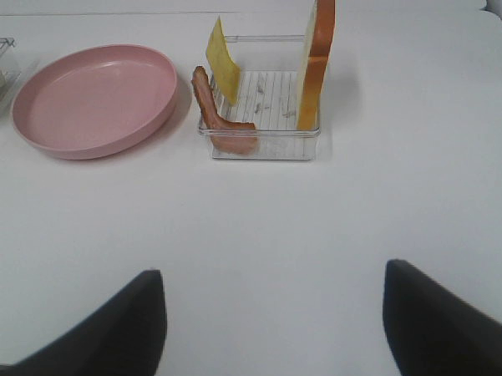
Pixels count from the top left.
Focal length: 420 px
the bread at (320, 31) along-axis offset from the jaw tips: 341 millimetres.
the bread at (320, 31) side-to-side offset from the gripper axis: Right 54 millimetres.
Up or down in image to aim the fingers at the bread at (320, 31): Up.
